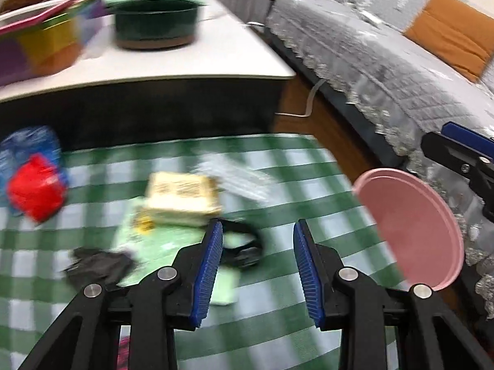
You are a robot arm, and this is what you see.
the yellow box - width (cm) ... 7.4
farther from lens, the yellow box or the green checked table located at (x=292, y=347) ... yellow box
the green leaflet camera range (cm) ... 21.9
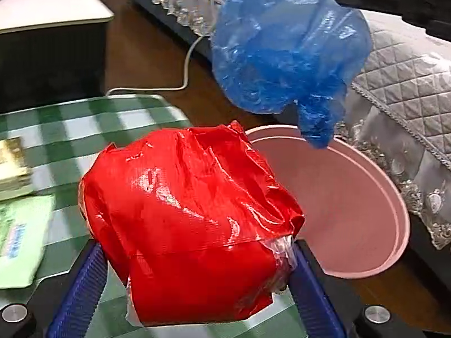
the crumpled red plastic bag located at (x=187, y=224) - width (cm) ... 6.1
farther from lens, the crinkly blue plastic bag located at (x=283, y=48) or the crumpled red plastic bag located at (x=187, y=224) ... crinkly blue plastic bag
